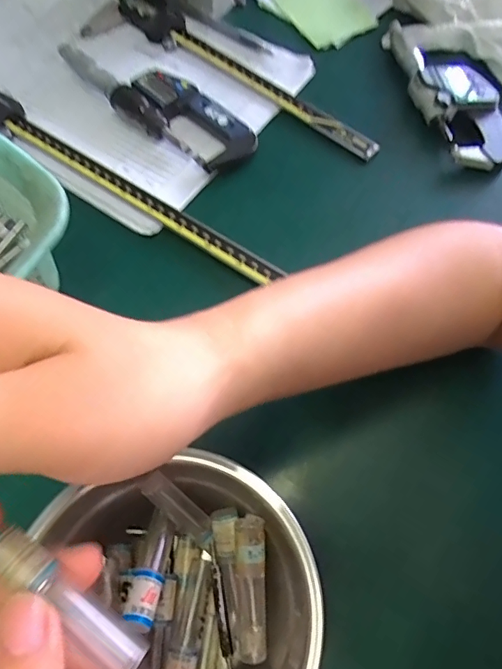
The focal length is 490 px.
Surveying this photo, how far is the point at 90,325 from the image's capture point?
12.2 cm

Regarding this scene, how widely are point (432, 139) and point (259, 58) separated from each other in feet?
0.515

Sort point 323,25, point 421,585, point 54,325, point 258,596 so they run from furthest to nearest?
point 323,25 > point 421,585 > point 258,596 > point 54,325

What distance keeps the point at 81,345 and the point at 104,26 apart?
1.362 ft

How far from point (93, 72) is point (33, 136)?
0.070 metres

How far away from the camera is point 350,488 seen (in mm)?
361

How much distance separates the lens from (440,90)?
0.367 metres

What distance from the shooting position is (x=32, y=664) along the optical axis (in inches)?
5.00

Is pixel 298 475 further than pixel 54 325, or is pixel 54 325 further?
pixel 298 475

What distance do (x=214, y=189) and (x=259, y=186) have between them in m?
0.035

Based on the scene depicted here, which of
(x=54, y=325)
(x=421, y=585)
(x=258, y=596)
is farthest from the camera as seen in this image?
(x=421, y=585)

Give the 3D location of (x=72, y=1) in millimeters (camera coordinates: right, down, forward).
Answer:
(-157, -292, 429)

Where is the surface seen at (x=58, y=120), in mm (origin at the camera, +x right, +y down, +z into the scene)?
(-152, -169, 385)

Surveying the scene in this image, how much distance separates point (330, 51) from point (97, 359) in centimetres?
40.7

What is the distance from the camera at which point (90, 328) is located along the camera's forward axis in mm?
121

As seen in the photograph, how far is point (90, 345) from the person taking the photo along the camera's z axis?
118mm

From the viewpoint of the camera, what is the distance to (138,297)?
0.331 m

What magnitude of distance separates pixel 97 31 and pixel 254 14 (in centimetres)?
13.9

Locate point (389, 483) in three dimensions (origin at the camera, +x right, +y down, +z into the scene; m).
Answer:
(0.100, 0.108, 0.352)

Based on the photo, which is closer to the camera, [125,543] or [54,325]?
[54,325]

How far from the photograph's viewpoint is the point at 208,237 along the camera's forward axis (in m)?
0.329

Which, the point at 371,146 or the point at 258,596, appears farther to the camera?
the point at 371,146

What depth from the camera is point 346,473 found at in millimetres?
361
